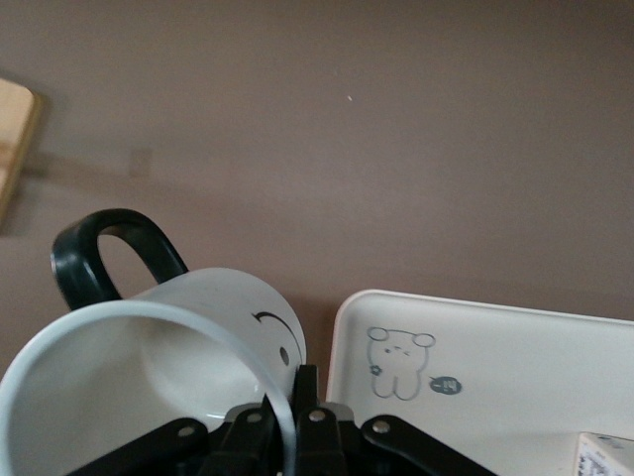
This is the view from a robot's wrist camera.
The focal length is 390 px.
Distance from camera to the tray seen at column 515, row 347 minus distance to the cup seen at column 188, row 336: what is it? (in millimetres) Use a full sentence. The depth gap between the cup seen at column 188, row 336 and the farther tray seen at column 515, row 347 is 133 millimeters.
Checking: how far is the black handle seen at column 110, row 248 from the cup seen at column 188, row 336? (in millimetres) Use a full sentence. From the black handle seen at column 110, row 248 to the cup seen at column 188, row 336 it is 234 millimeters.
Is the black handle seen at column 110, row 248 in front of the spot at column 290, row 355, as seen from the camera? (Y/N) N
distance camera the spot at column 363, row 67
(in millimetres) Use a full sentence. The estimated depth of the spot at column 363, row 67 from the camera is 355 millimeters.
